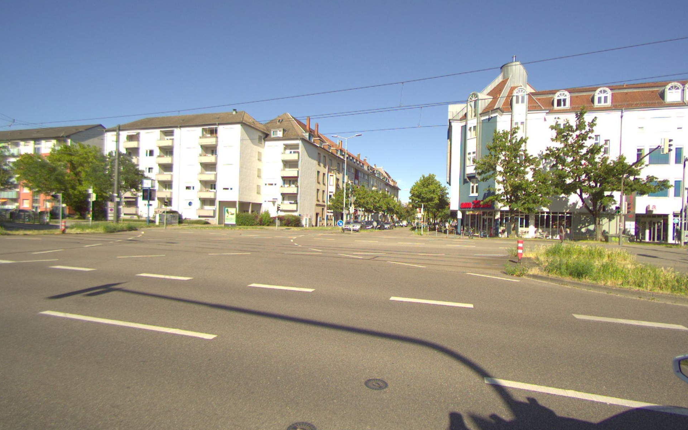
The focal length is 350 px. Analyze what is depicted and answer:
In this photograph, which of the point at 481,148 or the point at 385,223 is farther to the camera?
the point at 385,223

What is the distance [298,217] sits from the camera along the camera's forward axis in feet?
187

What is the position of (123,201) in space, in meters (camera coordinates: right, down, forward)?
(-34.60, -2.00, 55.80)

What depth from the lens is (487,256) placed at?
13883 mm

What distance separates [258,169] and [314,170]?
34.4ft

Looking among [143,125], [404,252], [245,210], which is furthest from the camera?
[143,125]

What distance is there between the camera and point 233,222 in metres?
40.5

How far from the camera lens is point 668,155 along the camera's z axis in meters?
36.8

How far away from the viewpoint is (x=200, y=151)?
55.6 m

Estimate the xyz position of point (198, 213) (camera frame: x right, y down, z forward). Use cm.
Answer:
(-2257, -22, 5513)

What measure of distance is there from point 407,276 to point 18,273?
8.74 metres

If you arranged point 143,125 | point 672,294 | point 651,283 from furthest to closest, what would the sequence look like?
point 143,125 > point 651,283 > point 672,294

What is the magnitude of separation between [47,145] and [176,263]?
248 ft

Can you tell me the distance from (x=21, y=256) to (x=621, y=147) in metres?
48.9

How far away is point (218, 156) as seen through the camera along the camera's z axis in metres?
54.1

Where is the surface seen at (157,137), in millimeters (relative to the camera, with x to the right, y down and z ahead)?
(-30333, -12226, 57987)

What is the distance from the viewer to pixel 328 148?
72.1m

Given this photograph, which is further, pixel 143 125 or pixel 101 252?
pixel 143 125

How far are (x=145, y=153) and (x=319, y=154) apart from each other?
29.3m

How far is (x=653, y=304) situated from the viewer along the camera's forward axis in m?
6.33

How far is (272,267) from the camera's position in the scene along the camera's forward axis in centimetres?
938

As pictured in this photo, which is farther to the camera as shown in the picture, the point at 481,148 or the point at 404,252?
the point at 481,148

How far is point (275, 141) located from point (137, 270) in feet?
172
